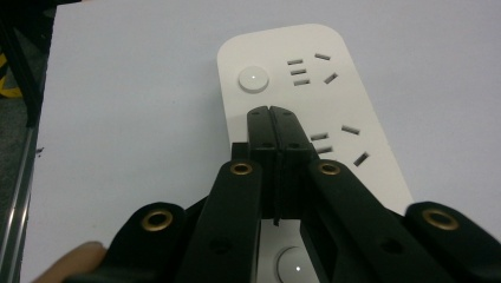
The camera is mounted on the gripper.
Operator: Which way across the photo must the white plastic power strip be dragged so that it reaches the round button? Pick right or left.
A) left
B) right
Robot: A)
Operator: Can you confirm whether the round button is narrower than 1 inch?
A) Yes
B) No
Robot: A)
